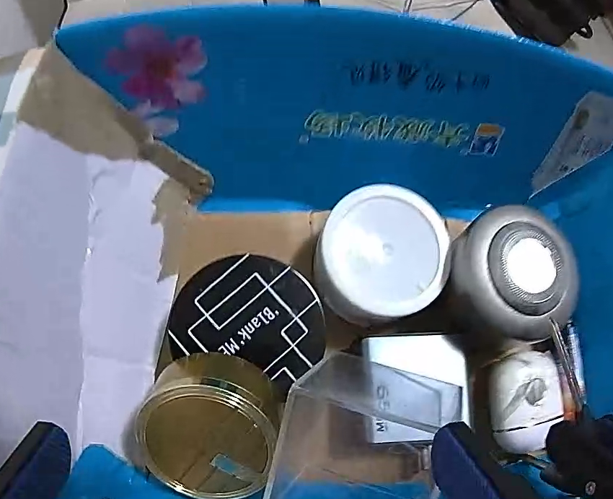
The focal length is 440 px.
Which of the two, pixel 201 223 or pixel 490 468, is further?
pixel 201 223

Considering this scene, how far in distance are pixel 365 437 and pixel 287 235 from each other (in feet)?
0.37

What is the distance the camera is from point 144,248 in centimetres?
21.3

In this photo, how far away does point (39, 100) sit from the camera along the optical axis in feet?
0.49

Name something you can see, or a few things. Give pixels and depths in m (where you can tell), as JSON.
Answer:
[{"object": "gold-rimmed round lid", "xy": [210, 424], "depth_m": 0.161}, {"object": "clear plastic box", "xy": [354, 454]}]

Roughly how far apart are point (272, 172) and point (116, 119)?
0.09 metres

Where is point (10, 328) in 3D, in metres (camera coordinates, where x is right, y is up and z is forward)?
(-0.108, -0.027, 0.134)

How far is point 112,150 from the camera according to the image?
0.20 m

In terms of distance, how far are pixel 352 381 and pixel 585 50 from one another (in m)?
1.93

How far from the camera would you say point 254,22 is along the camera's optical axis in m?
0.17

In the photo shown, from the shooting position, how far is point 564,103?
194 millimetres

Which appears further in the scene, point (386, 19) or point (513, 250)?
point (513, 250)

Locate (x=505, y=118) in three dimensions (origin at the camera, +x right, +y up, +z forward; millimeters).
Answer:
(104, 68, 205)

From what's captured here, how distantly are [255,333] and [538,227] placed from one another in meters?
0.15

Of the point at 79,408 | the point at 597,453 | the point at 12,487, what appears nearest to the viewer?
the point at 12,487

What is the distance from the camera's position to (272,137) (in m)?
0.21

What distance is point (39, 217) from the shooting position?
153 millimetres

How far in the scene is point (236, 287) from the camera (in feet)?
0.66
